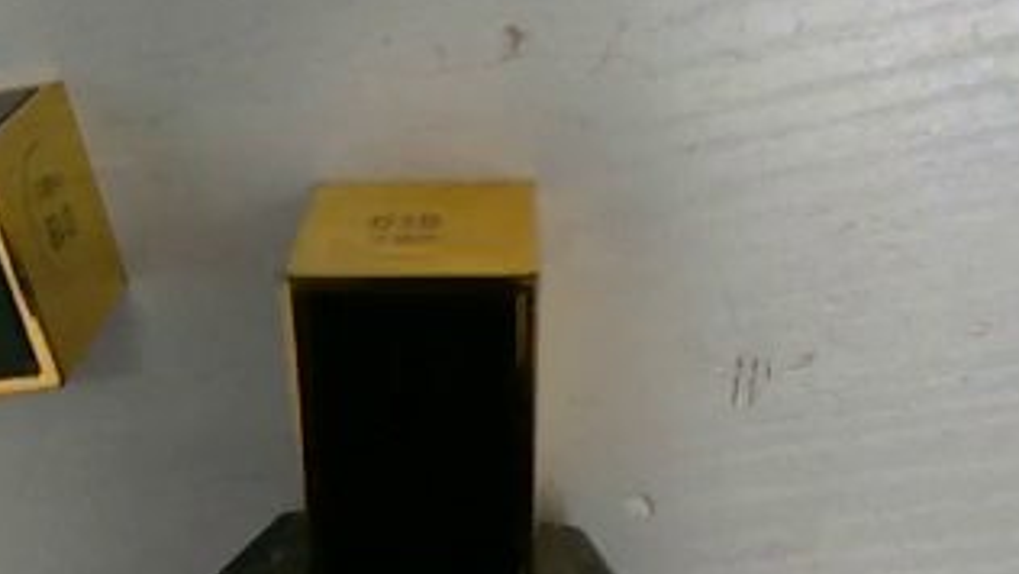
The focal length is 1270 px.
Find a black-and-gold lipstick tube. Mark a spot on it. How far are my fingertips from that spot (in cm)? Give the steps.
Where the fingertips would meet: pixel (433, 548), depth ~ 14.9 cm
Black-and-gold lipstick tube: pixel (411, 430), depth ~ 12.0 cm
Ahead = object depth - fingertip depth = 12.0 - 14.9 = -2.9 cm
Right of the fingertips ~ -0.1 cm
Down from the fingertips ~ -1.4 cm
Distance = sqrt(ahead**2 + right**2 + down**2) = sqrt((-2.9)**2 + (-0.1)**2 + (-1.4)**2) = 3.2 cm
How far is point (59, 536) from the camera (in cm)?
15.2
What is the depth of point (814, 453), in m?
0.144
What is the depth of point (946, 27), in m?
0.119
